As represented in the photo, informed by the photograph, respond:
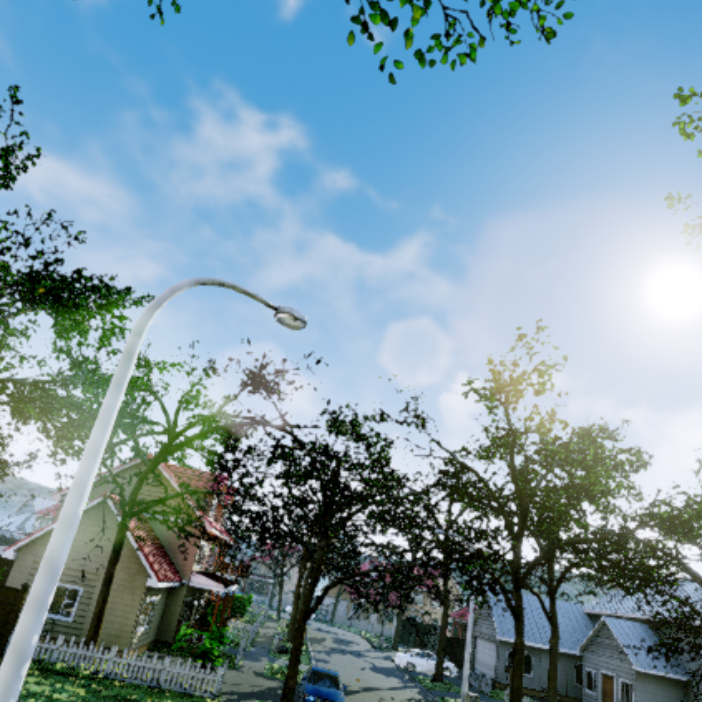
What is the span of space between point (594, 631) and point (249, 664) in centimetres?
2261

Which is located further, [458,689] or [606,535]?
[458,689]

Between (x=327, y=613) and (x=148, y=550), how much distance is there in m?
56.2

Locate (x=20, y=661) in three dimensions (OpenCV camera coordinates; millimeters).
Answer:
(-3274, 3091, 5119)

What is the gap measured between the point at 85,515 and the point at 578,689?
34835 millimetres

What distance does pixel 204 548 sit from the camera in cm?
3121

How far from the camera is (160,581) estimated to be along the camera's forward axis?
23.5 meters

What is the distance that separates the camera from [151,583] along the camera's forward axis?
2336 cm

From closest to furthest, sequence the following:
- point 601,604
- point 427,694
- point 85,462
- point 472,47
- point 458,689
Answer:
point 85,462, point 472,47, point 427,694, point 458,689, point 601,604

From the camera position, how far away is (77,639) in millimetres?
22434

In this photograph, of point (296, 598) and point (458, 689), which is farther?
point (296, 598)

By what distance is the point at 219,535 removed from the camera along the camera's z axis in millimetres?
32618

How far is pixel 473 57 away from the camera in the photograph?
12.2 metres

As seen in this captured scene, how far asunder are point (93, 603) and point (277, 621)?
38.3 metres

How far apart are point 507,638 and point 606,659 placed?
6562mm

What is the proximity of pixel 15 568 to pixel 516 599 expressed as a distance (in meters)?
23.0

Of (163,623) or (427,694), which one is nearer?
(163,623)

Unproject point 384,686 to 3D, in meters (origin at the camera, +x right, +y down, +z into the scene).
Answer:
(1.90, 19.56, 30.13)

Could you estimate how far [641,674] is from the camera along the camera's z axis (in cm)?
2996

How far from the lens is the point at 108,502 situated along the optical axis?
24.5 meters

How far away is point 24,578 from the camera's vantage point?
76.0 feet

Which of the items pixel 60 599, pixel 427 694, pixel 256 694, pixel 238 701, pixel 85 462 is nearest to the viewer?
pixel 85 462

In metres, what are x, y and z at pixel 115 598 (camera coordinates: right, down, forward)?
(-10.54, 11.13, 23.23)
